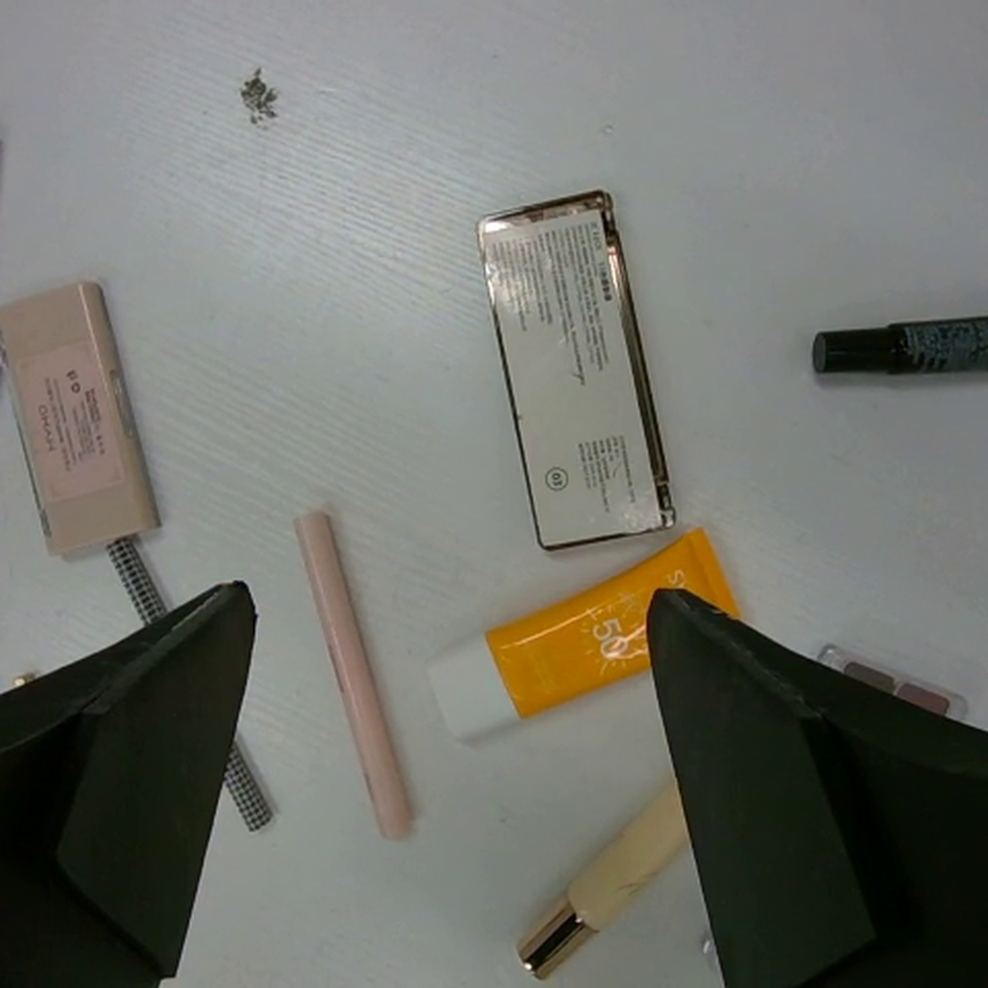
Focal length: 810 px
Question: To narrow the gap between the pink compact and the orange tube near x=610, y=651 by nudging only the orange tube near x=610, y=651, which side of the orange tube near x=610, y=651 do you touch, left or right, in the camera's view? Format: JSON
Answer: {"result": "right"}

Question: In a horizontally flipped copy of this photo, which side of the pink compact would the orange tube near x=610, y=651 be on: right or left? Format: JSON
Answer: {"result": "left"}

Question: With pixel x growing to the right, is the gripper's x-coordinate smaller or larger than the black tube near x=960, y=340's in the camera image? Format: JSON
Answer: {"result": "smaller"}

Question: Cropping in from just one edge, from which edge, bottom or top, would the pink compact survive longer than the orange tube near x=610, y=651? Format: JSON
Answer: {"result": "bottom"}

